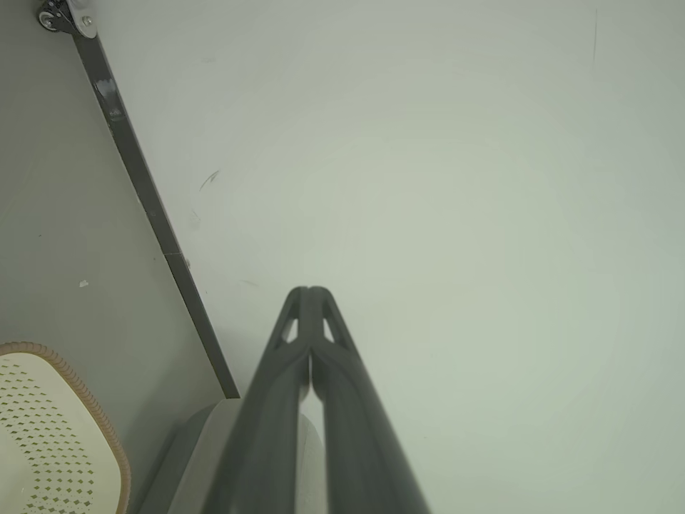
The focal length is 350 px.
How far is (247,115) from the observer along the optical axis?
2.072ft

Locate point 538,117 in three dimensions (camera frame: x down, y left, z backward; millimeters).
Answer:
(-239, -335, -612)

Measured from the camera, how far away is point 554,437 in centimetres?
98.6

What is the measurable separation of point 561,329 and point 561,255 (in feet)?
0.64

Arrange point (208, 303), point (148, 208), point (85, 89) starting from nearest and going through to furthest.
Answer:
point (85, 89) → point (148, 208) → point (208, 303)

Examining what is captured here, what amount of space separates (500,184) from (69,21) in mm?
794

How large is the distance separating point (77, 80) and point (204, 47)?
0.785 ft

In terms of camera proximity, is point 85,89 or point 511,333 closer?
point 85,89

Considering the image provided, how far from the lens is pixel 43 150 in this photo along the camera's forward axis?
1.617 feet

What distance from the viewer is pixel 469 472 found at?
1124 mm

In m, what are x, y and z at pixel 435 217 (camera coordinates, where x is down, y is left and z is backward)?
(-0.080, -0.186, -0.719)

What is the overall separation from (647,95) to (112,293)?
99.1 cm

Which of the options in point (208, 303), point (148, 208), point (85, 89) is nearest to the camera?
point (85, 89)

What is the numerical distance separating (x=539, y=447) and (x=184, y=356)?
998 millimetres

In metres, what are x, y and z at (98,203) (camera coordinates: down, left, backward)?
(-0.099, 0.450, -0.603)

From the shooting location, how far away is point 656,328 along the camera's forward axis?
0.79 metres

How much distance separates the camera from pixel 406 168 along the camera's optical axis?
0.67 metres

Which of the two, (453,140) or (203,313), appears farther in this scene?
(203,313)

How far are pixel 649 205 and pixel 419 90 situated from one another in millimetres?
486

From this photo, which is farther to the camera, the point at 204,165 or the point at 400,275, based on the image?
the point at 400,275

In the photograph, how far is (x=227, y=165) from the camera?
2.229ft

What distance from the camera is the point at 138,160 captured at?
2.221ft

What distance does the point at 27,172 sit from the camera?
46.6 centimetres
